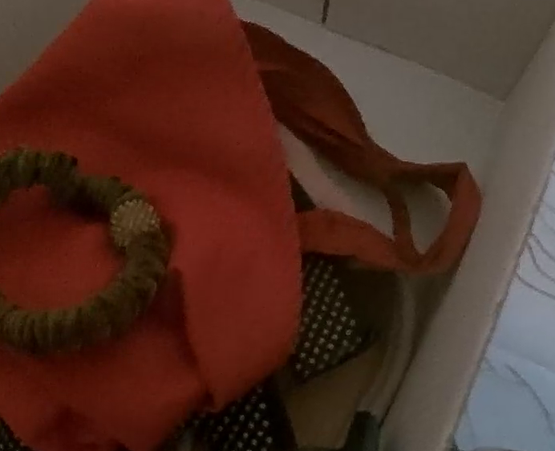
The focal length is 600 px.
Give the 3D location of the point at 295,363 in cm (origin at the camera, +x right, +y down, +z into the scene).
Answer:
(0.5, 4.2, 17.7)

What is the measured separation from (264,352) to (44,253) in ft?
0.24

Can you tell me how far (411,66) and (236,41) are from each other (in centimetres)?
12.5

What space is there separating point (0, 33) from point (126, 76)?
8.8 cm

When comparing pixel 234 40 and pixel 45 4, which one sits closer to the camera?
pixel 234 40

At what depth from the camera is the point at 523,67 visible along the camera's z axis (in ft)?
0.82

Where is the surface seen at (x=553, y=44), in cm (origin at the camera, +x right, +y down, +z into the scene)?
(10.0, -7.1, 19.9)

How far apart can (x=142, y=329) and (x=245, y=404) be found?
3.9 cm

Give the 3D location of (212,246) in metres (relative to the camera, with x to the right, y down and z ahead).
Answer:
(-0.019, 0.006, 0.168)

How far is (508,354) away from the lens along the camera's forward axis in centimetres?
22.0

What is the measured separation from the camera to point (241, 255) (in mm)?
171

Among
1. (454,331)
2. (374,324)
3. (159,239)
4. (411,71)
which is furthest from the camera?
(411,71)

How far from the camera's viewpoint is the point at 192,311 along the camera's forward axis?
15.7 cm

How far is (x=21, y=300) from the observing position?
159mm

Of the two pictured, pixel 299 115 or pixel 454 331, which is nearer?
pixel 454 331

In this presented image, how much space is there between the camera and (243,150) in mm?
182

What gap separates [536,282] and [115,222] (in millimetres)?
171

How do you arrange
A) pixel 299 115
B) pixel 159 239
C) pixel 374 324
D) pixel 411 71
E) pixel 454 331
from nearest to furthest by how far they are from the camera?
pixel 454 331 < pixel 159 239 < pixel 374 324 < pixel 299 115 < pixel 411 71

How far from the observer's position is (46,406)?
147 millimetres

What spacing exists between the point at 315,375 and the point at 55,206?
9.6 centimetres

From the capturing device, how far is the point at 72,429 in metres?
0.15

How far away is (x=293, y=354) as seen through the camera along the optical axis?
17.6 centimetres

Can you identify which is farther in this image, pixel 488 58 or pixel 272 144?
pixel 488 58
